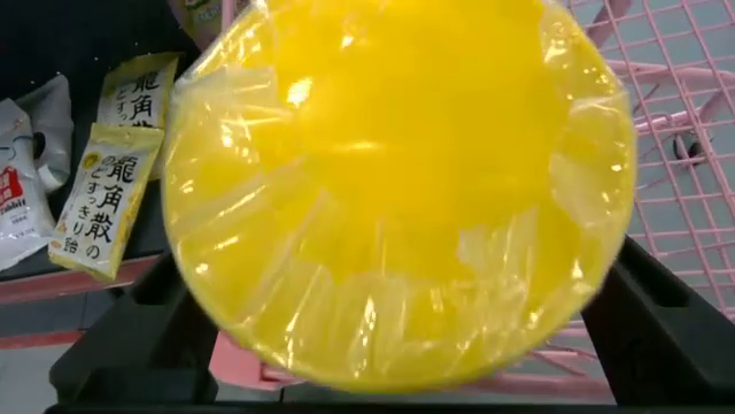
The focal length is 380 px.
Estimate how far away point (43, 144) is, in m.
0.521
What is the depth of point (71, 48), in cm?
50.9
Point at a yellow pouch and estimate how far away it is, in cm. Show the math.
Location: (87, 243)
Edges: (79, 269), (128, 127)
Apparent span = √((128 − 79)² + (269 − 127)²) = 150 px
True span ≈ 18.5 cm
Distance from the camera = focal length × true span / apparent span = 380 × 18.5 / 150 = 46.9 cm
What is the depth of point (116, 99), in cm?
50.7
